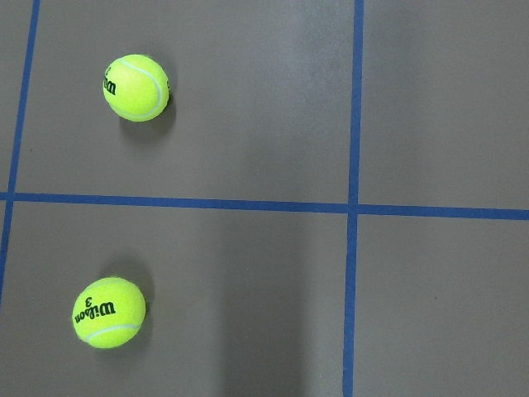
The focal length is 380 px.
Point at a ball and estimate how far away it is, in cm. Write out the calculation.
Position in the image: (109, 309)
Edges: (108, 277), (108, 347)
Size in the image = 347 - 277 = 70 px
Actual size ≈ 6.6 cm
Depth = focal length * actual size / size in the image = 380 * 6.6 / 70 = 35.8 cm
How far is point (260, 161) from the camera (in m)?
0.42
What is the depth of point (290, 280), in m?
0.40
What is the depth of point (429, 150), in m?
0.39
